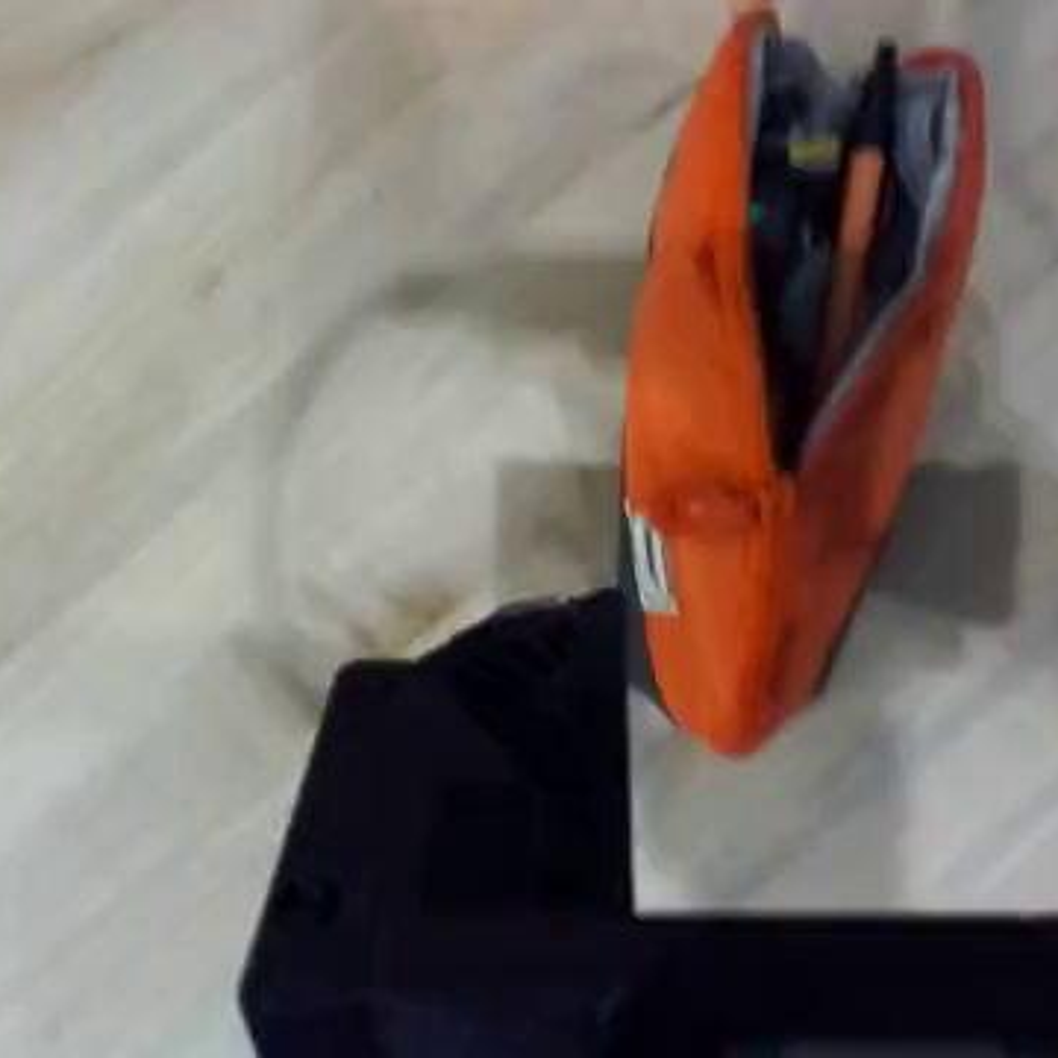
Input: Find the true width of the orange bag. Answer in centimeters.
Output: 9.3 cm
Input: Please tell me how long the orange bag is. Answer in centimeters.
Output: 22.5 cm
Input: distance from camera to the pen (centimeters)?
Output: 33.6 cm
